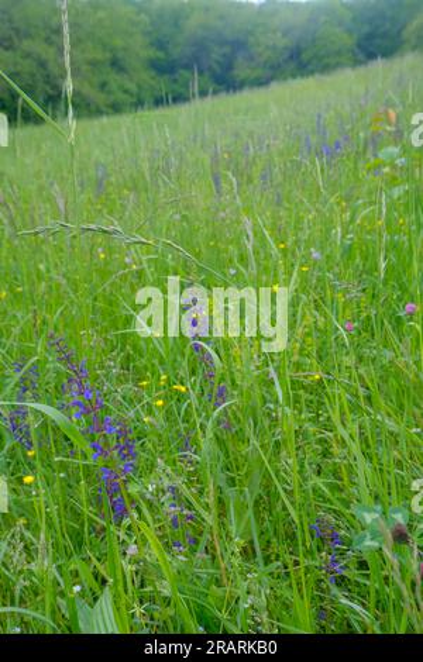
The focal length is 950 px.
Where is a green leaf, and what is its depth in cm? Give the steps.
Pixel: (105, 616)
Endpoints: (105, 633), (106, 586)
Span in the image = √((106 - 105)² + (633 - 586)²) = 47 px
Real span ≈ 6.0 cm
Depth = focal length · real span / span in the image = 950 · 6.0 / 47 = 121.3 cm
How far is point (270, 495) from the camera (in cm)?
151.8
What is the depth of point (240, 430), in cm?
165.1
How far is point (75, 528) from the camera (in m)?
1.523
